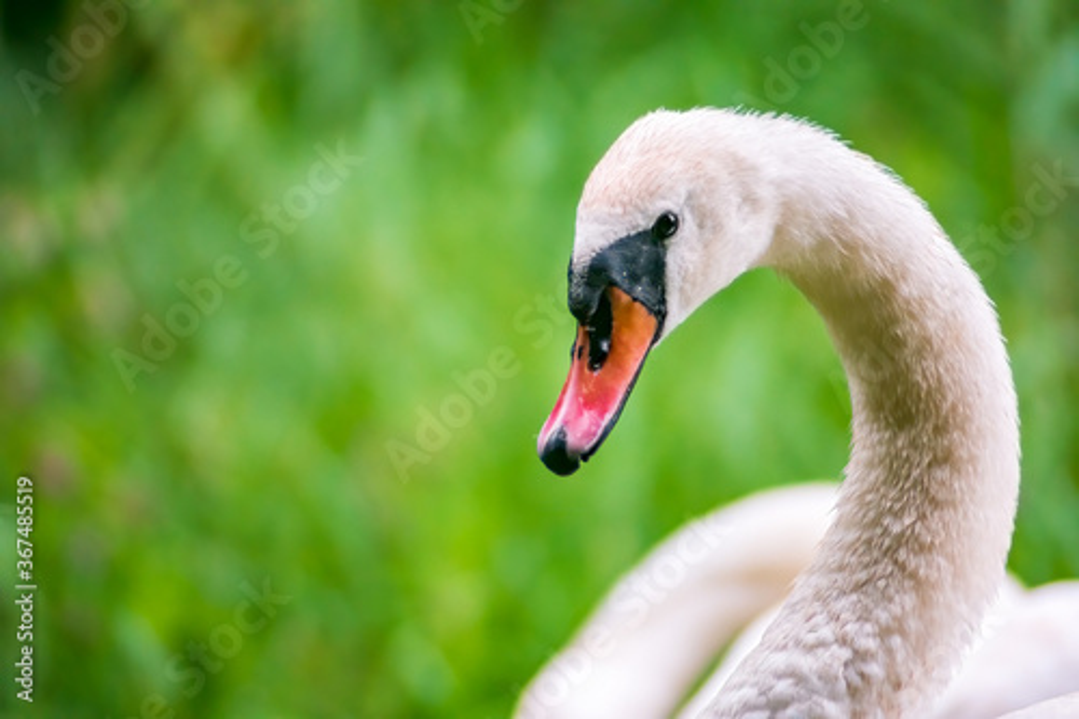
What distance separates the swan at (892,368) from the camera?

0.906m

